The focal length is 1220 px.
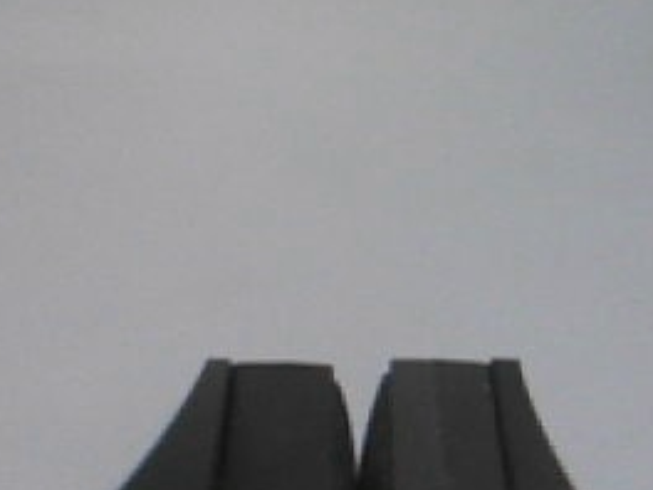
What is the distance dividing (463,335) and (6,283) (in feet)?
1.83

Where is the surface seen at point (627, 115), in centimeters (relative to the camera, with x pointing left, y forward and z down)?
(-41.3, 166.4, -17.8)

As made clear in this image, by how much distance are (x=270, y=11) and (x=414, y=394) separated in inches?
73.13

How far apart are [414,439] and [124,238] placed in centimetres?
144.6

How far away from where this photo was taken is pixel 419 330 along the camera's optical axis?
1381mm

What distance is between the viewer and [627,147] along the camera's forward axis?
5.266 feet

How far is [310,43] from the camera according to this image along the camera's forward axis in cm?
186.5

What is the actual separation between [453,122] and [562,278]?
1.123 ft

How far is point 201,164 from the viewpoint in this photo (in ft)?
5.41

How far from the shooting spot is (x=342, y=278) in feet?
4.78

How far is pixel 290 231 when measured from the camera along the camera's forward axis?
1.53 m

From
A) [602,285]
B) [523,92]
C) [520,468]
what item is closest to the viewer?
[520,468]

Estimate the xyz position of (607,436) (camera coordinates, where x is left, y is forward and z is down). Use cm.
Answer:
(-28.2, 124.8, 19.2)

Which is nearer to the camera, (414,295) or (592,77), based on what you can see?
(414,295)

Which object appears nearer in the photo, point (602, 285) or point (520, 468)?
point (520, 468)

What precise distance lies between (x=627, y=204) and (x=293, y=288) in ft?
1.42

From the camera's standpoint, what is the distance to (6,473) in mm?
1279

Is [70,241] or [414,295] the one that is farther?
[70,241]

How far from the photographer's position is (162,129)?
1.72 meters

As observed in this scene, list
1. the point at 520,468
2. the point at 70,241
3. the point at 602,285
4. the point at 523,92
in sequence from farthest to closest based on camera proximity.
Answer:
the point at 523,92
the point at 70,241
the point at 602,285
the point at 520,468

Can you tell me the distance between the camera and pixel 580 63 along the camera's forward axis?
69.51 inches

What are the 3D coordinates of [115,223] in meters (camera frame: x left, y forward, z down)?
(0.269, 1.569, -0.028)

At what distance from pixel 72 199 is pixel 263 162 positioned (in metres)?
0.25
